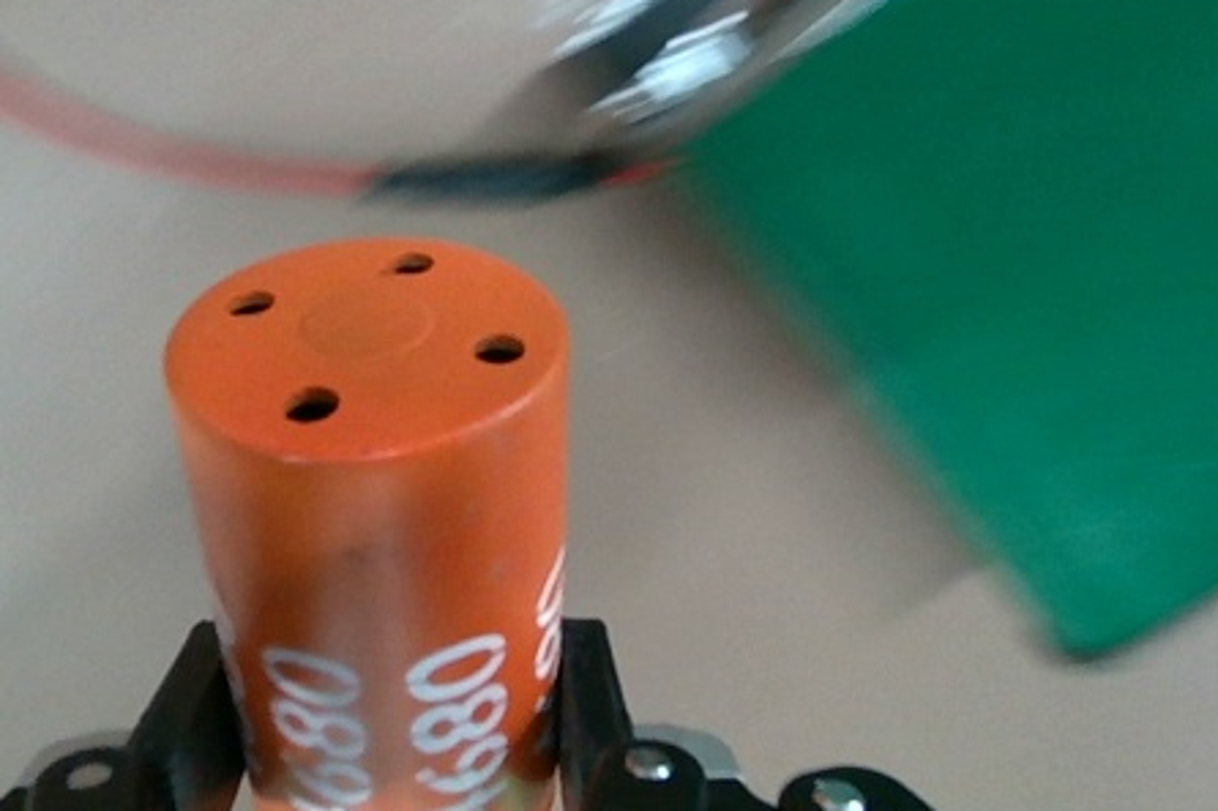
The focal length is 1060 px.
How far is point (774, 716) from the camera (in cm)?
31.7
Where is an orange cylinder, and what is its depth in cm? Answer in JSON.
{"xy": [364, 389], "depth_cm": 11.2}
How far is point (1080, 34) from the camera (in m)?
0.187
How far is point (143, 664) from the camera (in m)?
0.311
